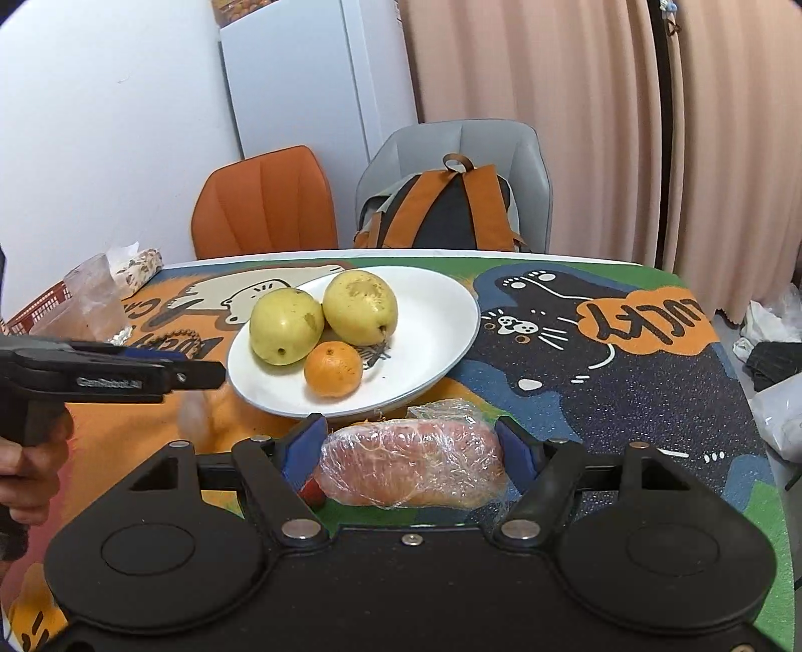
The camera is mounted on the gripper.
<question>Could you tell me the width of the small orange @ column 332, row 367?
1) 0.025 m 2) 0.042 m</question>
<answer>2) 0.042 m</answer>
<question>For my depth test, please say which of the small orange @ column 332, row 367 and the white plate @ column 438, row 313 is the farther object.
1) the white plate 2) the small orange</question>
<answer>1) the white plate</answer>
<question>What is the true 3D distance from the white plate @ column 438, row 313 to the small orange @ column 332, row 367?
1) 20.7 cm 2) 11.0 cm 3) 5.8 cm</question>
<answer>2) 11.0 cm</answer>
